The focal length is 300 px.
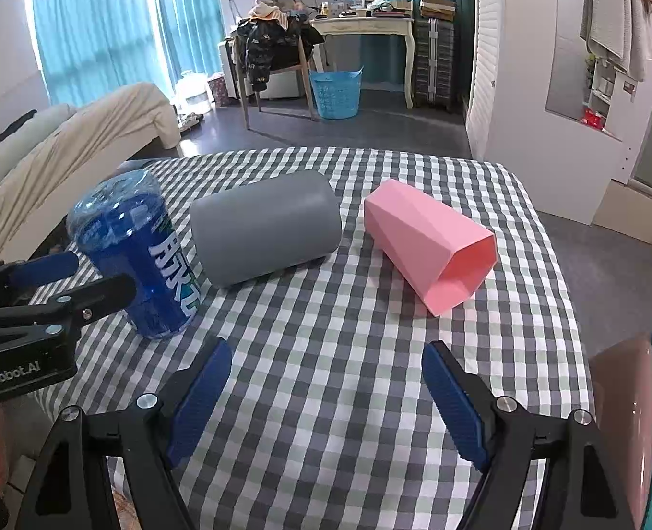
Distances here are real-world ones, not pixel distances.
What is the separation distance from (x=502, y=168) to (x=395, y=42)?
7.453 ft

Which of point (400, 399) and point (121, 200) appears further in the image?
point (400, 399)

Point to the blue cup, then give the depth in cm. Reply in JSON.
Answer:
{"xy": [136, 255], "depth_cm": 14.8}

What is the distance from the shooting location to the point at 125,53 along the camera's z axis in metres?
2.046

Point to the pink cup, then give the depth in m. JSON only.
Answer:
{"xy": [429, 244], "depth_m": 0.170}

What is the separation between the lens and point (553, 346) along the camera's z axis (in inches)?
6.42

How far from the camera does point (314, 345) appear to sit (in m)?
0.191

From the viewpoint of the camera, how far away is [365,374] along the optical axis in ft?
0.572

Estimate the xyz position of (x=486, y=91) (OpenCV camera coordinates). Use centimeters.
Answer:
(68.0, -73.4, 95.9)

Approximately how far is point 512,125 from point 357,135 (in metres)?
0.983

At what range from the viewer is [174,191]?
1.154 feet

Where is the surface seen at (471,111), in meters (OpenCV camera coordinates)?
(0.882, -0.929, 1.465)

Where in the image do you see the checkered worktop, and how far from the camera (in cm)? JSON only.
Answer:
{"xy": [327, 397], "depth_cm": 16.6}

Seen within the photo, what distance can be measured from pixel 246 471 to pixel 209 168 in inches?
14.65

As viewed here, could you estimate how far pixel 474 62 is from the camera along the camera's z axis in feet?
4.363

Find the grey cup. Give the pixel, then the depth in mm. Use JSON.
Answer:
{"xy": [266, 234], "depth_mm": 197}

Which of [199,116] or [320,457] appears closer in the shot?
[320,457]

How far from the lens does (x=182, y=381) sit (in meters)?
0.079

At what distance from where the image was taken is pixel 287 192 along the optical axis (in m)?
0.201

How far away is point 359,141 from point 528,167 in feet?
3.134

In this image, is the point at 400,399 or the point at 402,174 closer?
the point at 400,399
